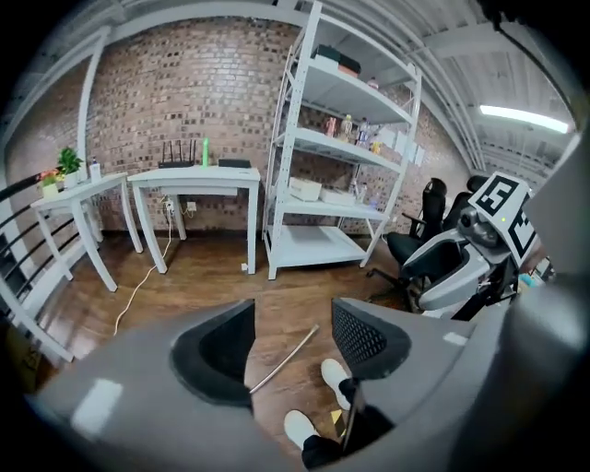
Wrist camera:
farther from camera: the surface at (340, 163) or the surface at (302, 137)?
the surface at (340, 163)
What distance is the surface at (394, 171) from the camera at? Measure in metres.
~1.65 m
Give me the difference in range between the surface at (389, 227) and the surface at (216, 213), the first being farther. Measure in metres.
~0.89 m
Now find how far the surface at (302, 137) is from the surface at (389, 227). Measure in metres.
~2.28 m
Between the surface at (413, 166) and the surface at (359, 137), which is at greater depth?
the surface at (413, 166)
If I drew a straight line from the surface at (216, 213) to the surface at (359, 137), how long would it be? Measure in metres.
~1.43 m
